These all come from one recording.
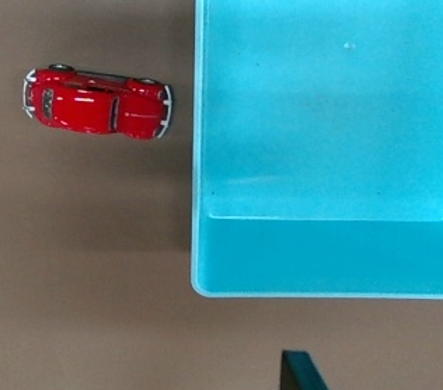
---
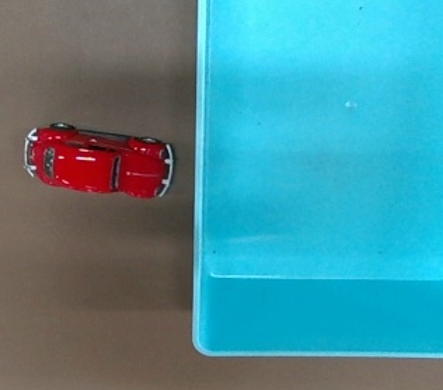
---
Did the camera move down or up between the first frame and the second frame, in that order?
Up.
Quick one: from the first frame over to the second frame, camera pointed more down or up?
Up.
